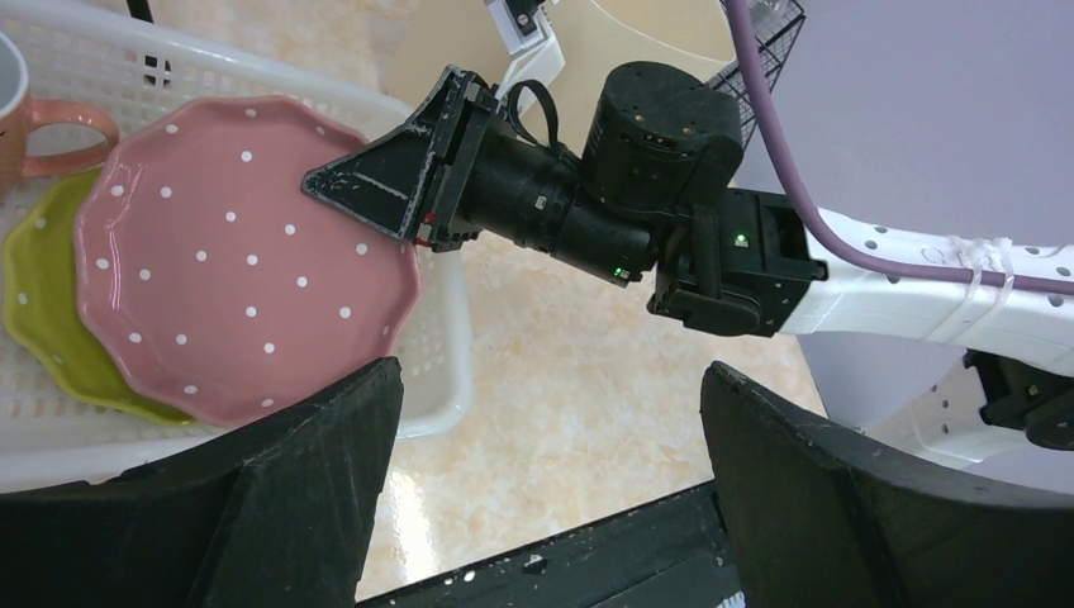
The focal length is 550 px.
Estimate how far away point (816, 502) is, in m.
0.09
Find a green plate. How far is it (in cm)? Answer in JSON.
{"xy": [51, 343], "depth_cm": 31.0}
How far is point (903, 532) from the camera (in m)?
0.06
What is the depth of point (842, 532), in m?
0.08
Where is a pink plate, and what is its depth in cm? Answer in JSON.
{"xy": [242, 280], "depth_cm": 33.0}
